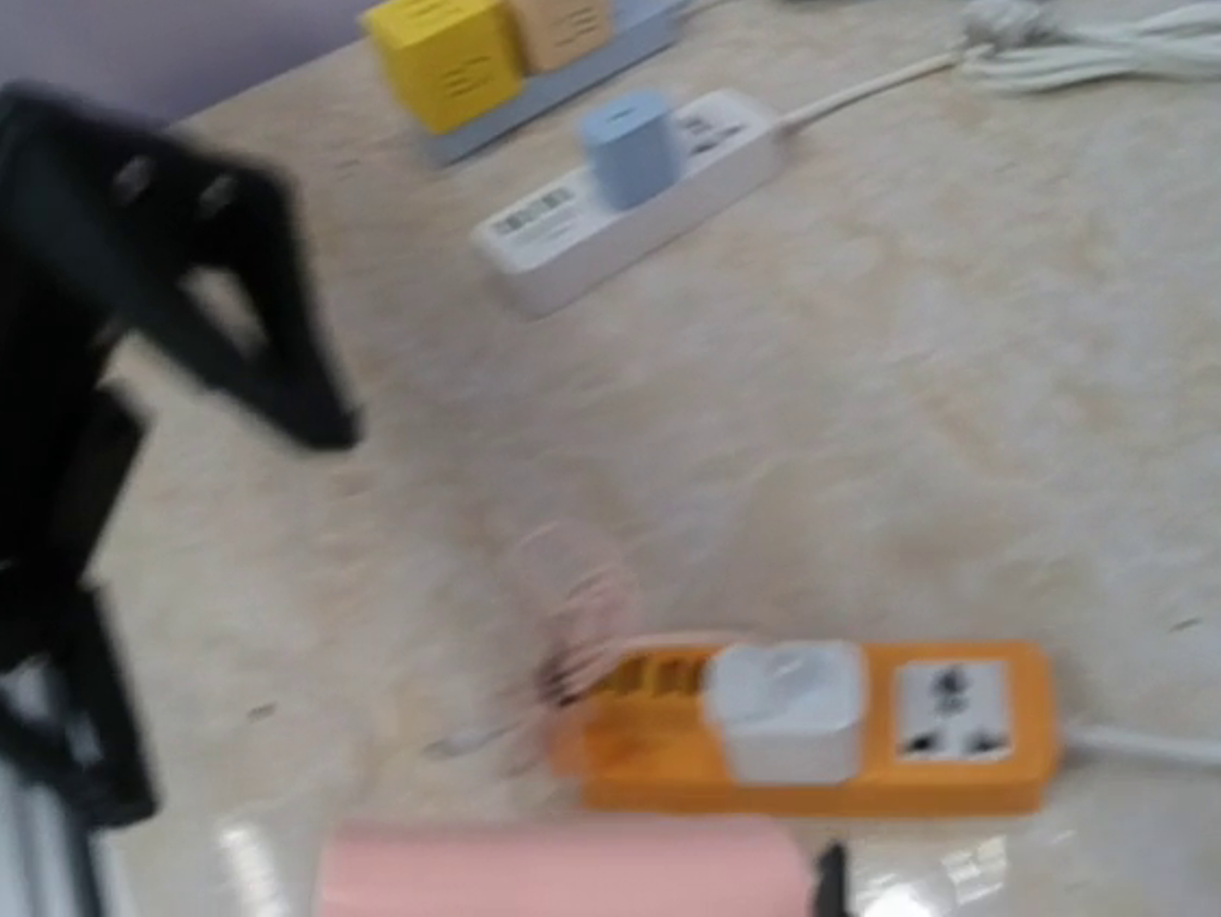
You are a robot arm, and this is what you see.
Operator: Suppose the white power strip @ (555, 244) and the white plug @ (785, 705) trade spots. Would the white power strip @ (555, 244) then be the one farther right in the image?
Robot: Yes.
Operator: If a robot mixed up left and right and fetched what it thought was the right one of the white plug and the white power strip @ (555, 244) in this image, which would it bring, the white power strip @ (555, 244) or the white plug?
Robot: The white power strip.
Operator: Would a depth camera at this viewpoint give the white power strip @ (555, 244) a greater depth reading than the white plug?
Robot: Yes.
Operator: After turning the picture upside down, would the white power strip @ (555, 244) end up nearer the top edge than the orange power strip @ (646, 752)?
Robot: No.
